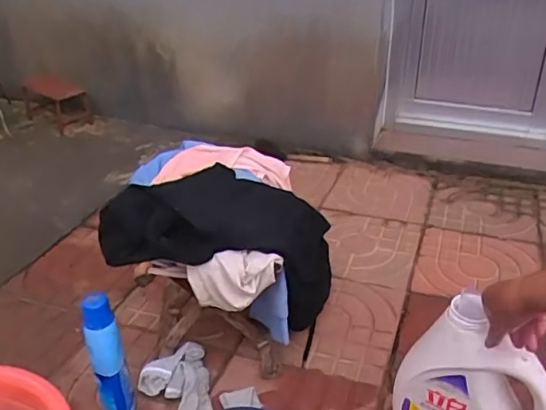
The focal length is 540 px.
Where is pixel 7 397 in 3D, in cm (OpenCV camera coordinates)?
(-40.5, 29.4, 84.3)

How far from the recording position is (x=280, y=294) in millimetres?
936

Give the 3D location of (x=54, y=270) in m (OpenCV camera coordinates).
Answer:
(-0.519, 0.157, 1.308)

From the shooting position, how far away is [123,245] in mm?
874

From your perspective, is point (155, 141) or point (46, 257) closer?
point (46, 257)

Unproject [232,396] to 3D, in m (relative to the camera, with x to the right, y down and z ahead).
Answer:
(-0.069, 0.327, 0.921)

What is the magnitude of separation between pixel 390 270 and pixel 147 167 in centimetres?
61.4

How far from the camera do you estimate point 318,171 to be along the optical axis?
1690 millimetres

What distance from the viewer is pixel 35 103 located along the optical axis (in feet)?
6.580

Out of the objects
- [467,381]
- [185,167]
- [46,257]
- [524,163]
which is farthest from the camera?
[524,163]

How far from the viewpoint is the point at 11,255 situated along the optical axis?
4.263 ft

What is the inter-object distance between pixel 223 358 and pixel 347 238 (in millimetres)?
505

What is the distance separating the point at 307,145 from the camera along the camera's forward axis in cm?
194.3

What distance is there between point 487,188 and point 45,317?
4.050 ft

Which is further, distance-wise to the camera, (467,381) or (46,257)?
(46,257)

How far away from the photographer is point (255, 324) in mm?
1047

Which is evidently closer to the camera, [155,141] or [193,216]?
[193,216]

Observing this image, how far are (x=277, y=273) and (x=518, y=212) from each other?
878 millimetres

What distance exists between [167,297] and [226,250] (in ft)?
1.023

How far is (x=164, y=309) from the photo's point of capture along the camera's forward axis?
3.716 ft

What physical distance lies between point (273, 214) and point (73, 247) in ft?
2.316

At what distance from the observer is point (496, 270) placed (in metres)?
1.237

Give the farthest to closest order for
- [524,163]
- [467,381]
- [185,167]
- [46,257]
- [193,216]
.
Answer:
[524,163]
[46,257]
[185,167]
[193,216]
[467,381]
